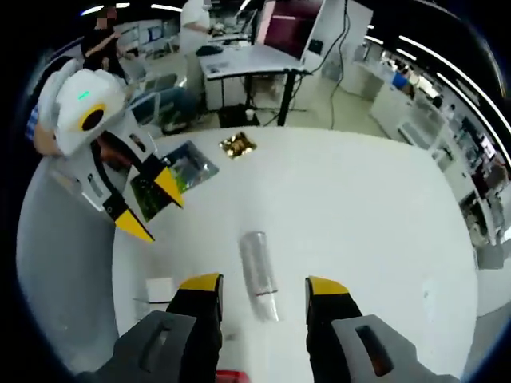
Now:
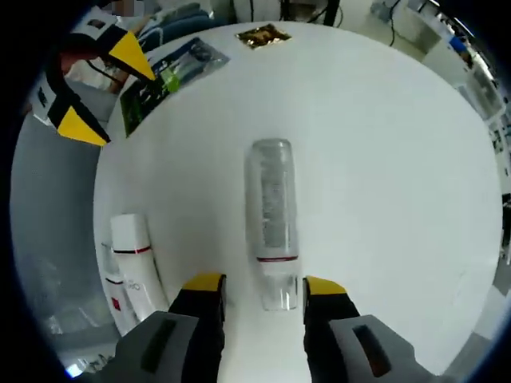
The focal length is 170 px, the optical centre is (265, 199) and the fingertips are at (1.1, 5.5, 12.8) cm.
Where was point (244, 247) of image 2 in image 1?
[246, 293]
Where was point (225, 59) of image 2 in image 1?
[215, 168]
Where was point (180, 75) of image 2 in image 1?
[183, 177]
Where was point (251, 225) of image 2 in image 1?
[248, 281]
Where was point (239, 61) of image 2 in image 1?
[225, 171]
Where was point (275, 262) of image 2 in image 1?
[267, 295]
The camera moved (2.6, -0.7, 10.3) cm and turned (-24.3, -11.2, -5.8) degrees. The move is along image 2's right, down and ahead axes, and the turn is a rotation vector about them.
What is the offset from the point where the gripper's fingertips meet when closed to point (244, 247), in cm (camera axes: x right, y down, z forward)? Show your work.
Match in image 1: (246, 293)
Lens distortion: too large to triangulate
Estimated depth ≈ 13.3 cm
Right of the camera ≈ -1.7 cm
Down from the camera ≈ 3.9 cm
Offset = (right, down, depth) - fingertips = (-1.7, 3.9, 13.3) - (1.1, 5.5, 12.8) = (-2.8, -1.6, 0.5) cm
Would closing now pinch that exact spot? maybe
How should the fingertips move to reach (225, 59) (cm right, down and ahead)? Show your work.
Match in image 1: (215, 168)
Lens distortion: too large to triangulate
Estimated depth ≈ 15.2 cm
Right of the camera ≈ -5.0 cm
Down from the camera ≈ -17.4 cm
Offset = (right, down, depth) - fingertips = (-5.0, -17.4, 15.2) - (1.1, 5.5, 12.8) = (-6.1, -22.9, 2.4) cm
Would closing now pinch that exact spot? no
